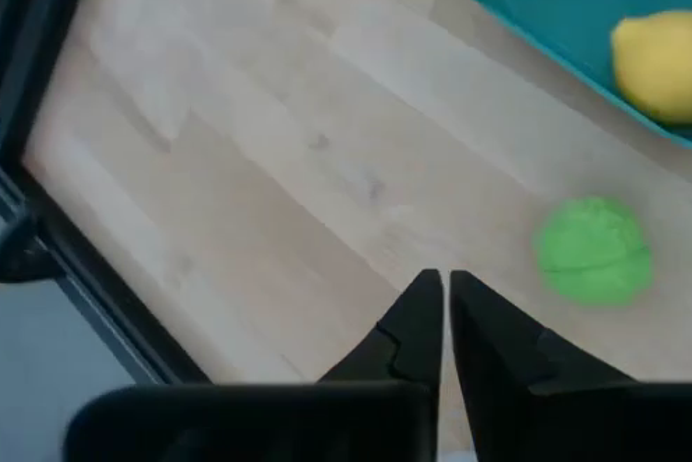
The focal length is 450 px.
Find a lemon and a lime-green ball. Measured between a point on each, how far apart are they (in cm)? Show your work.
Lemon: at (677, 55), depth ≈ 17.4 cm
Lime-green ball: at (593, 257), depth ≈ 19.2 cm
Gap in the image plane ≈ 8.4 cm
Depth gap = 19.2 - 17.4 = 1.8 cm
Straight-line distance = √(gap in the image plane² + depth gap²) = √(8.4² + 1.8²) = 8.6 cm
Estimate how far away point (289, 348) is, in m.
0.304
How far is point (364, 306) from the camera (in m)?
0.281
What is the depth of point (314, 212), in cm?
29.1
